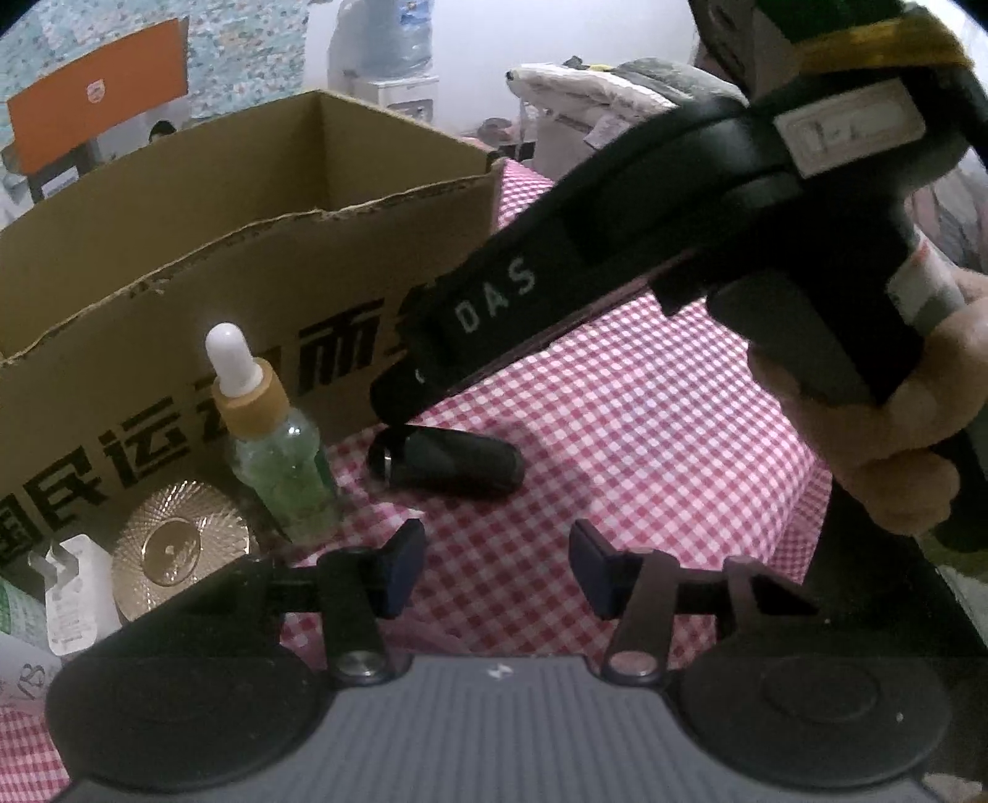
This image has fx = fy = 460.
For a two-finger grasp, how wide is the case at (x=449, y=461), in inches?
1.1
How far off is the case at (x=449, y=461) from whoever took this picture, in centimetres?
17.6
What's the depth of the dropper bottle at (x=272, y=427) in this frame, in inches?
4.8
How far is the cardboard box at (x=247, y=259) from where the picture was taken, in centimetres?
11.0
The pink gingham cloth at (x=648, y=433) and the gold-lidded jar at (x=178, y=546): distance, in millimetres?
200
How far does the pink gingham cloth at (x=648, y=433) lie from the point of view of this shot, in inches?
8.4
